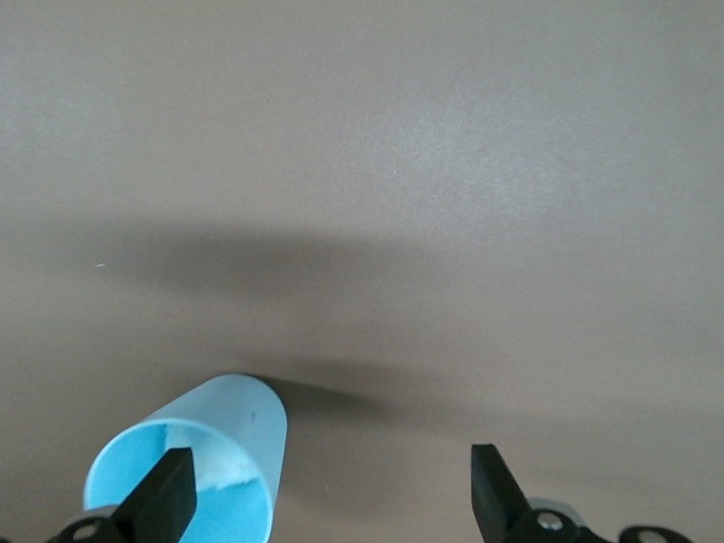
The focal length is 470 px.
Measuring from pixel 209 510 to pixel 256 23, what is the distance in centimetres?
24.4

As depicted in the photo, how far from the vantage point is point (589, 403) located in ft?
0.837

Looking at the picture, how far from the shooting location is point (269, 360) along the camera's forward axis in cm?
26.1

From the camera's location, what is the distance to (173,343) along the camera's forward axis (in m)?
0.262

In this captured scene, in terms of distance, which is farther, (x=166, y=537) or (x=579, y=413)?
(x=579, y=413)

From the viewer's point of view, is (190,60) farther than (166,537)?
Yes

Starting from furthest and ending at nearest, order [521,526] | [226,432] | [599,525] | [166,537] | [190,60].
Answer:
[599,525] → [190,60] → [226,432] → [166,537] → [521,526]

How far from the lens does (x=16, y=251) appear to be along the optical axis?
259 mm

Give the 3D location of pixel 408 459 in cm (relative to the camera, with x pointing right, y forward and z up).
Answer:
(2.6, 26.5, -10.7)

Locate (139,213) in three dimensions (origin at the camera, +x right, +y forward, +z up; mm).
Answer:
(-120, 253, 31)

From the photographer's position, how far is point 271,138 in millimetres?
245

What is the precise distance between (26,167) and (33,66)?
0.052m

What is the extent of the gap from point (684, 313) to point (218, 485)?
0.864 feet

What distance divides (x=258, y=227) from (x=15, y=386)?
172 mm

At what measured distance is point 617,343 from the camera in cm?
25.0

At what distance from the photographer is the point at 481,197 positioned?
24.4 cm

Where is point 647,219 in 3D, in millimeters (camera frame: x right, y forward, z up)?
(148, 241, 27)

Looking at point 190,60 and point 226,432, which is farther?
point 190,60

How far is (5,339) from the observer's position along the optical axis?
266mm

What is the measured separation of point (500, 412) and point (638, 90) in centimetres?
18.0

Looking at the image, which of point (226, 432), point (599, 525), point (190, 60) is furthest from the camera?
point (599, 525)

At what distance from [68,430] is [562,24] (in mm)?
347

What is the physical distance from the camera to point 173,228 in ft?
0.832
